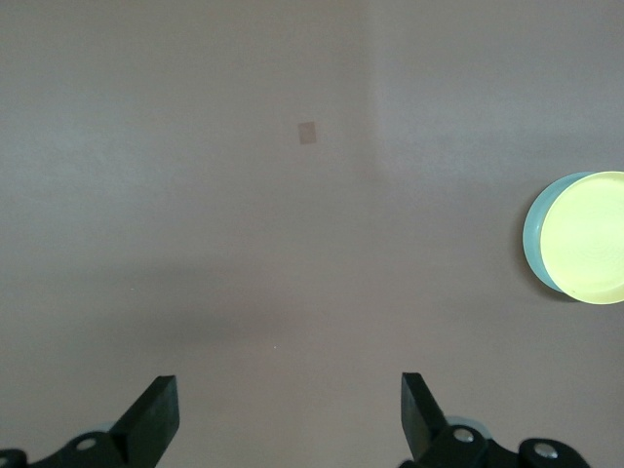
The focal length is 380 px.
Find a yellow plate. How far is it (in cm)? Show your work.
Position in the image: (581, 239)
Opposite edges: (582, 178), (582, 300)
Apparent size = 300 − 178 = 122 px
Actual size ≈ 17.5 cm
Depth = focal length × actual size / apparent size = 380 × 17.5 / 122 = 54.5 cm
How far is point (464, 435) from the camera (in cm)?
10.2
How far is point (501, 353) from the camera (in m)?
0.57
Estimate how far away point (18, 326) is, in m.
0.56
